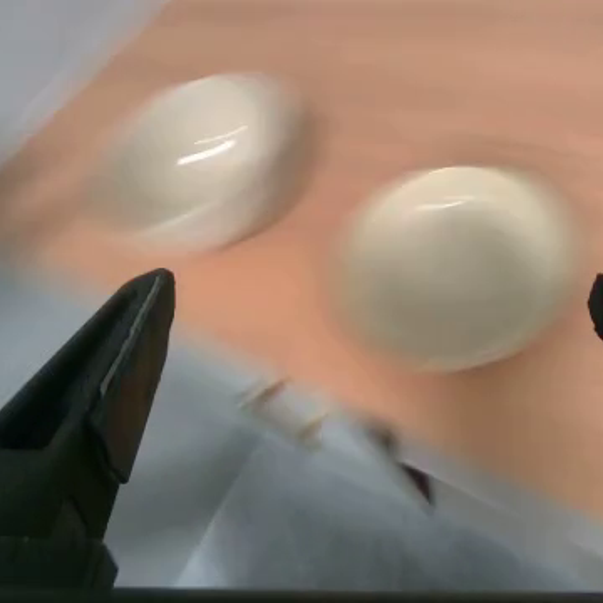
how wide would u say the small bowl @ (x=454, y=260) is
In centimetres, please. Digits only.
13.5
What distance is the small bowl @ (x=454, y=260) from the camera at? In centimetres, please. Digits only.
32.0
